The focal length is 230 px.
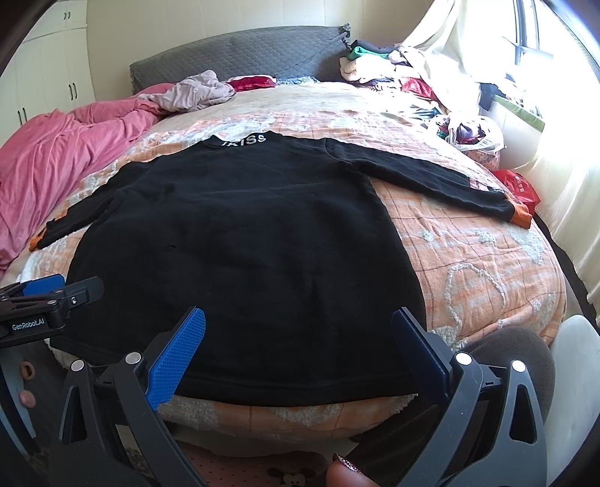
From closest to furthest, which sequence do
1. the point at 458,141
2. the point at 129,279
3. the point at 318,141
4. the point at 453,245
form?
the point at 129,279 → the point at 453,245 → the point at 318,141 → the point at 458,141

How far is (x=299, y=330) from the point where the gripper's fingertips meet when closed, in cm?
5.2

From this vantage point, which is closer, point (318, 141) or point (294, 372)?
point (294, 372)

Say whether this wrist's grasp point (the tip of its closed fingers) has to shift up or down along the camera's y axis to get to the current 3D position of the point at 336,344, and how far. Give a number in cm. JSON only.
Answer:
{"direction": "down", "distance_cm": 3.9}

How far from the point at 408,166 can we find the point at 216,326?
1.188 ft

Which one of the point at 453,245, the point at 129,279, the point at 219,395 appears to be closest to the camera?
the point at 219,395

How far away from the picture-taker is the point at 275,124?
57.1cm

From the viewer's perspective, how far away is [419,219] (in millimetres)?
251

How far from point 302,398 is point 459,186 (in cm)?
36.5

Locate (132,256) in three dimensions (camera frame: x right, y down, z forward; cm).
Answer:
(-18.7, 1.2, 21.2)

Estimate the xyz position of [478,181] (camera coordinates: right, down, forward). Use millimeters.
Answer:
(342, -123, 325)

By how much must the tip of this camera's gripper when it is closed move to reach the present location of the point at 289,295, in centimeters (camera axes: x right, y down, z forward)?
(-0.8, 0.6, 6.1)

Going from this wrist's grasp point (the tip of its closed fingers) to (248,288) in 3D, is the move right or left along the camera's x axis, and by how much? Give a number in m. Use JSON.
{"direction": "left", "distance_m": 0.045}

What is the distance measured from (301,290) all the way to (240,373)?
86 millimetres

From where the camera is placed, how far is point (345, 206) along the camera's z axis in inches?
10.09

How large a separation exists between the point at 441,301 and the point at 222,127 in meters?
0.666

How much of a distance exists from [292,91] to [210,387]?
1.443 metres

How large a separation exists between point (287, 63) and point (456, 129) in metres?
1.506

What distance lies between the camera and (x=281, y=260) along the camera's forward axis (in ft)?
0.697

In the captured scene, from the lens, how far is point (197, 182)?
0.332 metres

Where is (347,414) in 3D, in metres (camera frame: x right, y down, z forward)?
(0.042, 0.143, 0.153)

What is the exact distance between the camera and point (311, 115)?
0.649 metres

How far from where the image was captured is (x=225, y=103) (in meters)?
1.037

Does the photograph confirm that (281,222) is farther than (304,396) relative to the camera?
Yes

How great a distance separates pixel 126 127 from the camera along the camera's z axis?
65.6 cm

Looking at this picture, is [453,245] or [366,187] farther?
[366,187]

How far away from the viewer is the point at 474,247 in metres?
0.212
